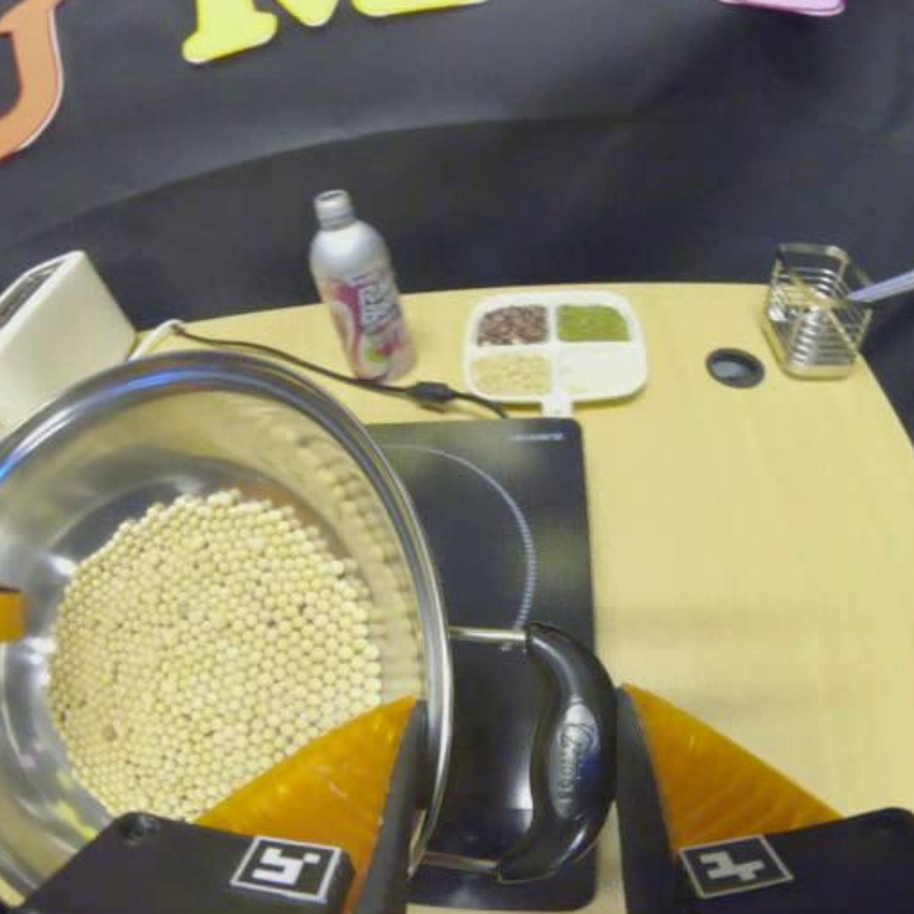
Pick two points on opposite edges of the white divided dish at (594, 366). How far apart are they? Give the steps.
Physical size ≈ 16.5 cm
Edges: (463, 352), (645, 352)
Size in pixels = 645 − 463 = 182 px
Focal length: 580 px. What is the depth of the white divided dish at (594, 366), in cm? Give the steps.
Depth = focal length × physical size / size in pixels = 580 × 16.5 / 182 = 52.6 cm
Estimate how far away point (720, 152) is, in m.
0.532
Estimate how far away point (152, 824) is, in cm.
6.4
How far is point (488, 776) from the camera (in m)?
0.233
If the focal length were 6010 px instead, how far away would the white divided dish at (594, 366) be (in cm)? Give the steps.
Depth = focal length × physical size / size in pixels = 6010 × 16.5 / 182 = 544.9 cm
